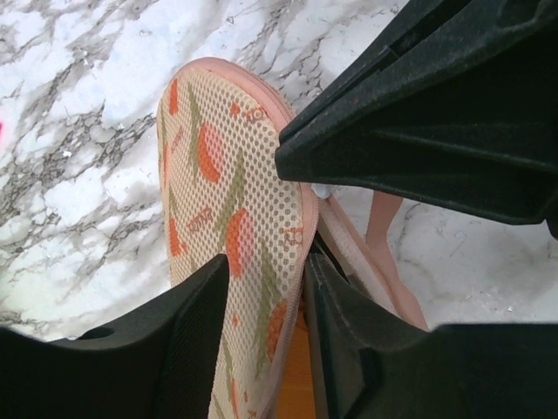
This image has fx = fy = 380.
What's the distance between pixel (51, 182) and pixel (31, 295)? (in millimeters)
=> Roughly 99 millimeters in a straight line.
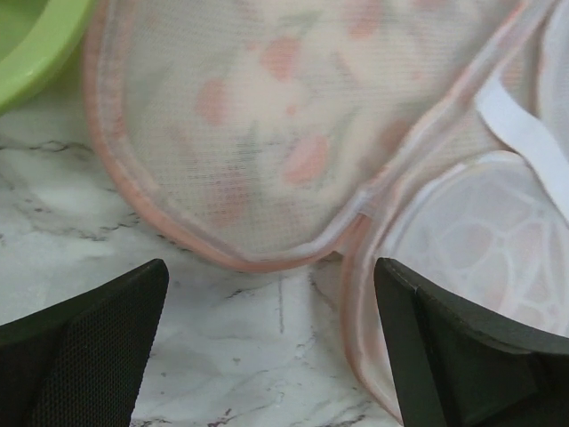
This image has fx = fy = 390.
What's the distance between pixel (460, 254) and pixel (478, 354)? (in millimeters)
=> Roughly 167 millimeters in a straight line.
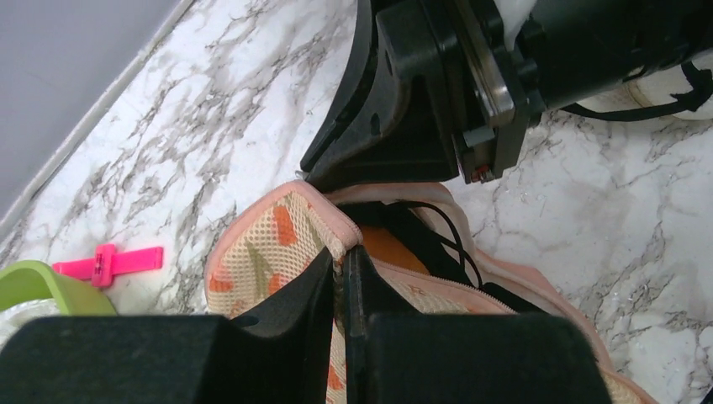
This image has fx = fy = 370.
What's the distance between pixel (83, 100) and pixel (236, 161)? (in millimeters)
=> Roughly 304 millimeters in a straight line.
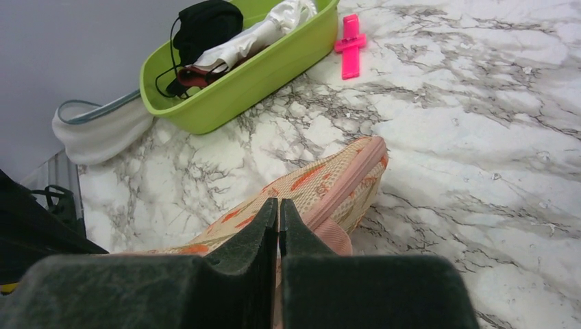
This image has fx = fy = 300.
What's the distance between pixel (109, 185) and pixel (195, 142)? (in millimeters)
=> Roughly 176 millimeters in a straight line.
